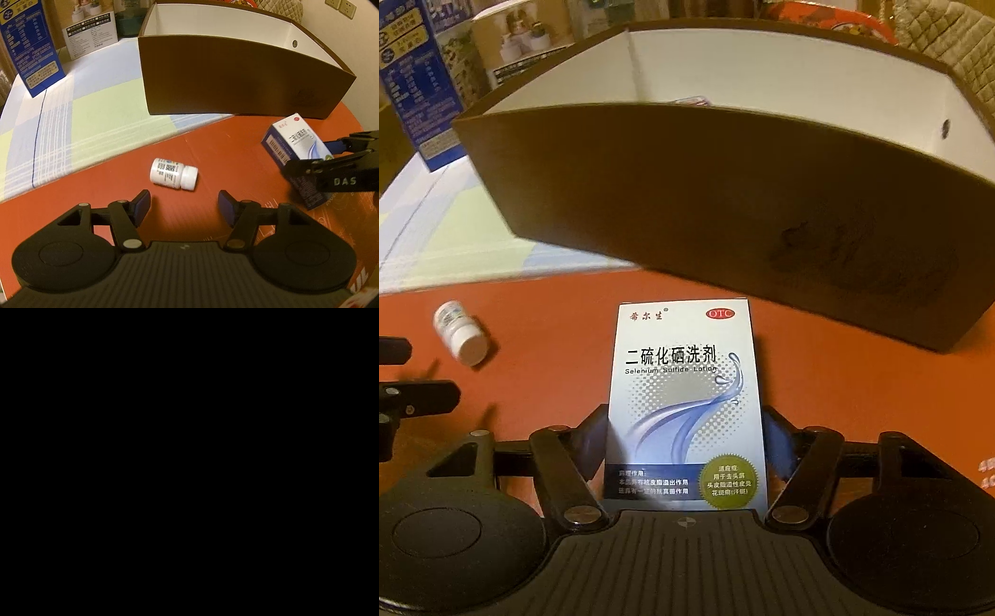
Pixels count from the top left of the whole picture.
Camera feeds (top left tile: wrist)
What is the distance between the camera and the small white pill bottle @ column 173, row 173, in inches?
Looks like 6.9 in.
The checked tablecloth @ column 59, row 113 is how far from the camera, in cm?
The depth is 24.2 cm.
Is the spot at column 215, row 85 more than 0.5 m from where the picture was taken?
Nope.
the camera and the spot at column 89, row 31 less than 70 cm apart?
Yep.
